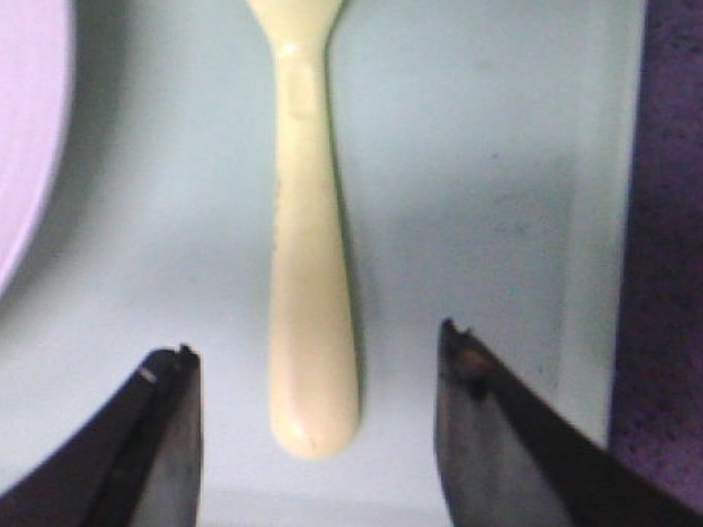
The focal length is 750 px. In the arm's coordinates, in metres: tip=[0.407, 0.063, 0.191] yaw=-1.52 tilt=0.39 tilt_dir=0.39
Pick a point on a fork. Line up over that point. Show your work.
Fork: at (305, 150)
Where the gripper would land: (355, 326)
Error right in the picture ≈ -0.011 m
Error up in the picture ≈ 0.043 m
Picture right, in the arm's axes = (cos(yaw), sin(yaw)) = (cos(-1.52), sin(-1.52)) = (0.051, -0.999)
Picture up, in the arm's axes = (-sin(yaw), cos(yaw)) = (0.999, 0.051)
Move = error right · picture right + error up · picture up = -0.011 · (0.051, -0.999) + 0.043 · (0.999, 0.051) = (0.042, 0.013) m
Target = tip + move = (0.407, 0.063) + (0.042, 0.013) = (0.449, 0.076) m
Length of the move = √(0.042² + 0.013²) = 0.044 m
Lined up before moving (within 0.02 m)? 0.044 ≥ 0.02, so no
